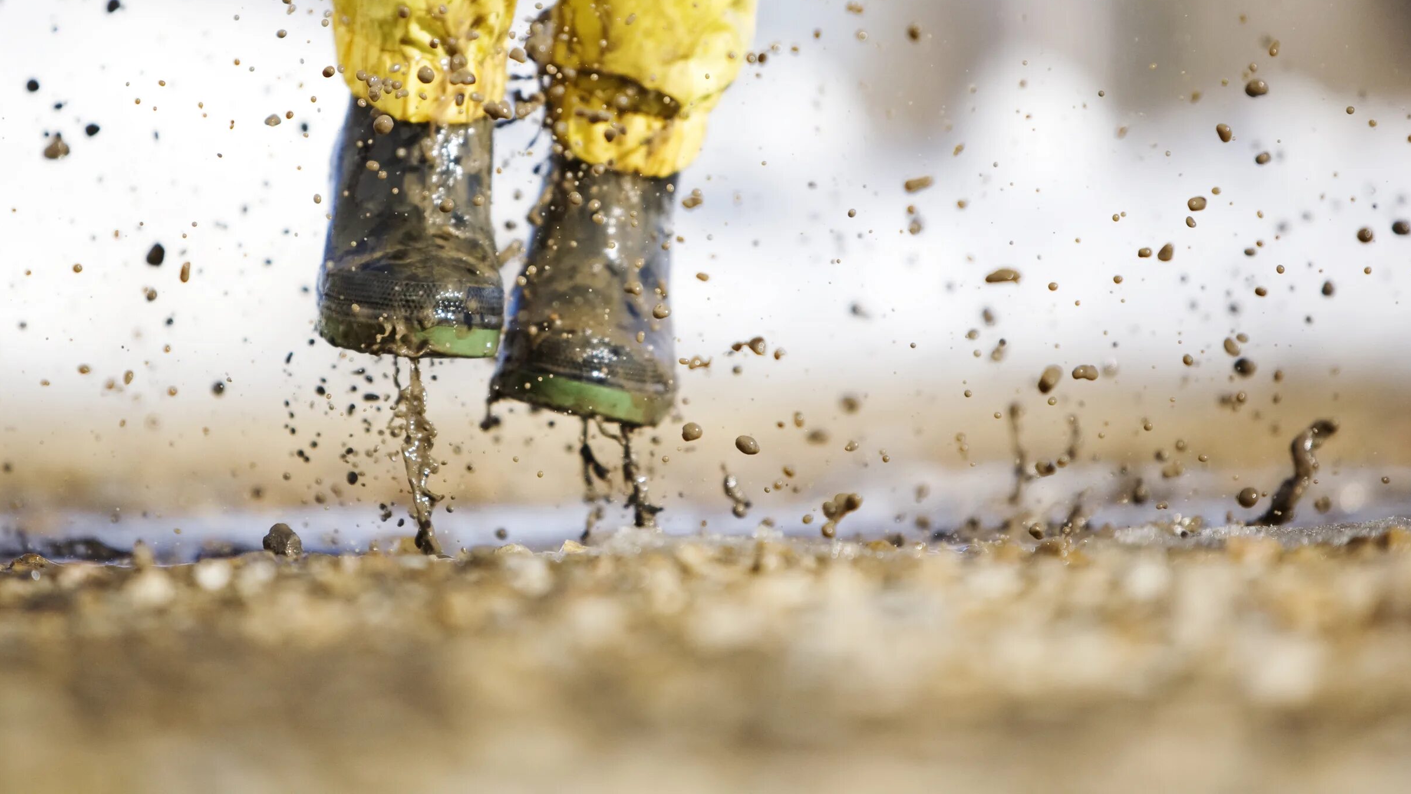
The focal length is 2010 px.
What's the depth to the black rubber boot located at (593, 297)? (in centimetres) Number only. 91.2
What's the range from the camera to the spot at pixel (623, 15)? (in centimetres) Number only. 90.8
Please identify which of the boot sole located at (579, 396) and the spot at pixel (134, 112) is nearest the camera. boot sole located at (579, 396)
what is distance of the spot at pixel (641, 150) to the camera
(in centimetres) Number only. 93.3
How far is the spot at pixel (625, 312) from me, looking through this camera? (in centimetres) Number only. 91.8
